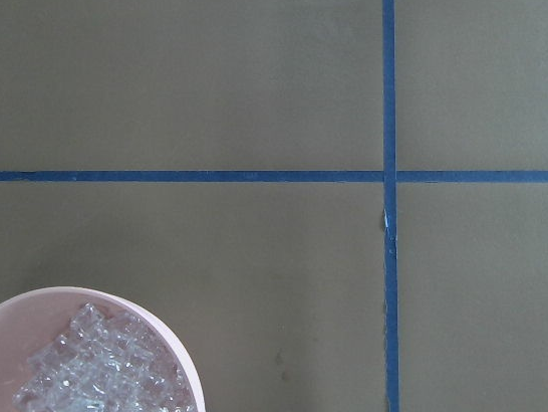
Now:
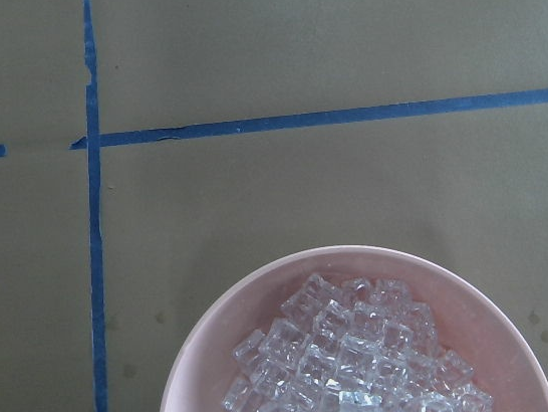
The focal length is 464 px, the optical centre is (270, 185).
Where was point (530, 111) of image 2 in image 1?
[302, 187]
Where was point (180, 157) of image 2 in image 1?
[27, 195]
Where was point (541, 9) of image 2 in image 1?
[325, 103]
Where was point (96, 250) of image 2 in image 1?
out of view
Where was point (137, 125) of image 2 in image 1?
out of view
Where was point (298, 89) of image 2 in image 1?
[124, 151]
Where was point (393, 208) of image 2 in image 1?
[183, 256]
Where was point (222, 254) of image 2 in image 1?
[46, 278]
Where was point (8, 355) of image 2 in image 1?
out of view
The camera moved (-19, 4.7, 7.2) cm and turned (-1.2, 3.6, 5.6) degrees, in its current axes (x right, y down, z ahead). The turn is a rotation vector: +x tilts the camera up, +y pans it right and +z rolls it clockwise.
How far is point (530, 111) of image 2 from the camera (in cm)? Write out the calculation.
Match in image 1: (302, 187)
Lens distortion: small
Corrected for the turn = (302, 187) rotated by (1.2, -3.6, -5.6) degrees = (272, 176)
Parallax in x = 272 − 530 = -258 px
Pixels from centre = 272 − 270 = 2 px
Depth = (focal length × move right − pixels from centre × move ahead) / parallax = (464 × (-19) − 2 × 7.2) / (-258) = (-8816 − 14.4) / (-258) = -8830.4 / (-258) = 34.2 cm
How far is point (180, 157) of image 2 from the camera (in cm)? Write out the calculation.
Match in image 1: (27, 195)
Lens distortion: small
Corrected for the turn = (27, 195) rotated by (1.2, -3.6, -5.6) degrees = (-9, 211)
Parallax in x = -9 − 180 = -189 px
Pixels from centre = -9 − 270 = -279 px
Depth = (focal length × move right − pixels from centre × move ahead) / parallax = (464 × (-19) − (-279) × 7.2) / (-189) = (-8816 − (-2008.8)) / (-189) = -6807.2 / (-189) = 36.0 cm
